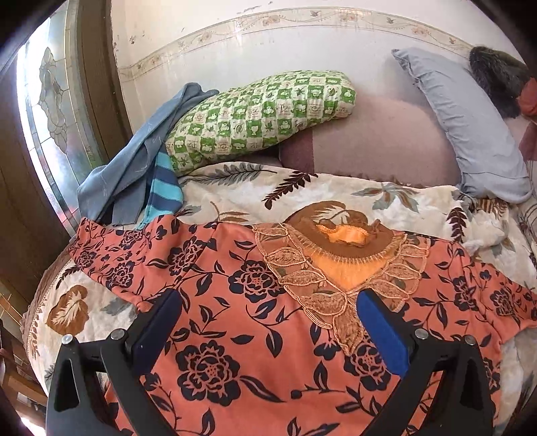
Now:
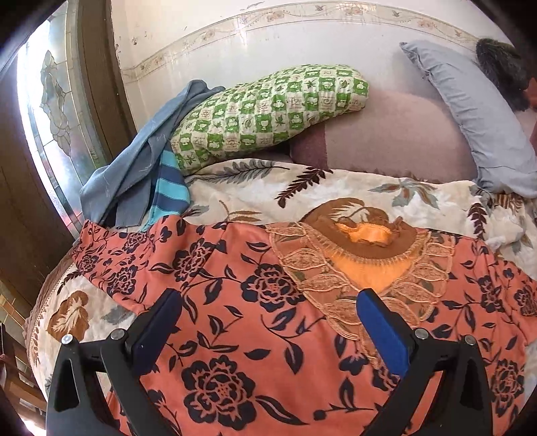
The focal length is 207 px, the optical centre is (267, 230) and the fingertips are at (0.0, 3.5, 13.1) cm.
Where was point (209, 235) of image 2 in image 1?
[200, 234]
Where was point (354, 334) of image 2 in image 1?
[328, 323]
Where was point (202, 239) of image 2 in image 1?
[194, 237]
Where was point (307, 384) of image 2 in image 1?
[286, 367]
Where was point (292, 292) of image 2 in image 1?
[274, 286]
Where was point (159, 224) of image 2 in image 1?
[155, 223]
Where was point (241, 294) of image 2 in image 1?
[229, 286]
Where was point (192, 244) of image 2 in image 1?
[185, 241]
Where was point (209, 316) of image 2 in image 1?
[200, 306]
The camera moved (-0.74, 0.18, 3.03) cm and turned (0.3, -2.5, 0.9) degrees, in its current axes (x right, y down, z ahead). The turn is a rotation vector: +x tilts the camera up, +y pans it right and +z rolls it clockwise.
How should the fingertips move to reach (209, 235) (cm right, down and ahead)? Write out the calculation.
In image 1: (200, 234)
Lens distortion: small
Without the rotation = (200, 234) rotated by (-0.3, 2.5, -0.9) degrees = (210, 236)
Parallax in x = 210 - 209 = 1 px, too small to triangulate
Depth by eye ≈ 29.3 cm
Right of the camera ≈ -8.5 cm
Down from the camera ≈ 0.7 cm
From the fingertips = (right, down, depth) - fingertips = (-8.5, 0.7, 29.3) - (0.0, 3.5, 13.1) = (-8.5, -2.8, 16.2) cm
Is that point where the fingertips would close? no
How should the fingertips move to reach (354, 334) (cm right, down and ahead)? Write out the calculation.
In image 1: (328, 323)
Lens distortion: too large to triangulate
Depth by eye ≈ 17.0 cm
Right of the camera ≈ 8.5 cm
Down from the camera ≈ 10.1 cm
From the fingertips = (right, down, depth) - fingertips = (8.5, 10.1, 17.0) - (0.0, 3.5, 13.1) = (8.5, 6.6, 3.9) cm
Is that point where the fingertips would close? no
